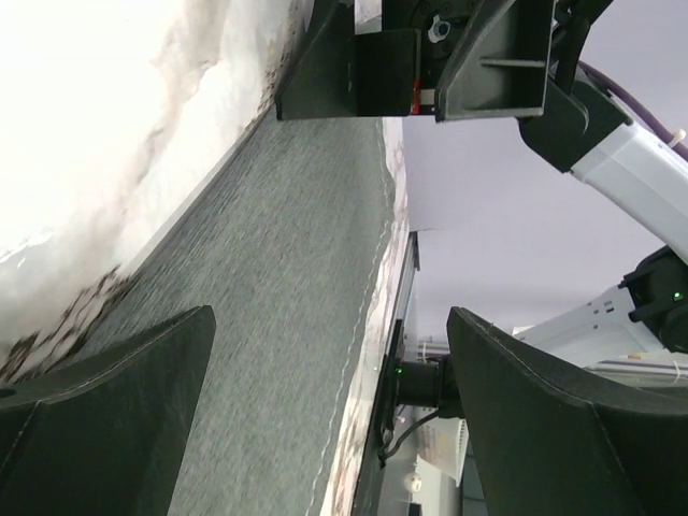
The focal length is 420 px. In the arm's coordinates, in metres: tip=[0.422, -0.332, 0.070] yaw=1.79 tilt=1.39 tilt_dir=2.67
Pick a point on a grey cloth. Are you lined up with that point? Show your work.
Grey cloth: pixel (275, 247)
Going straight down, the gripper lands at: (201, 311)
Offset right in the picture ≈ 0.066 m
Offset up in the picture ≈ 0.026 m
Picture right, in the arm's axes = (cos(yaw), sin(yaw)) = (cos(1.79), sin(1.79)) = (-0.217, 0.976)
Picture up, in the arm's axes = (-sin(yaw), cos(yaw)) = (-0.976, -0.217)
Move = offset right × picture right + offset up × picture up = 0.066 × (-0.217, 0.976) + 0.026 × (-0.976, -0.217) = (-0.040, 0.059) m
Goal = tip + move = (0.422, -0.332) + (-0.040, 0.059) = (0.382, -0.273) m
Distance to move = √((-0.040)² + 0.059²) = 0.071 m
Lined up (within 0.02 m)? 0.071 ≥ 0.02, so no
